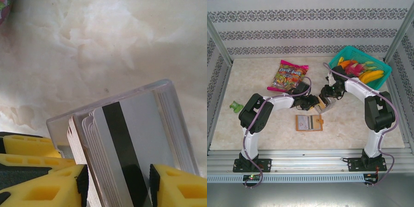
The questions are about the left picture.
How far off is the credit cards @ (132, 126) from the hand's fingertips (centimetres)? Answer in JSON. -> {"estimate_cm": 2.7}
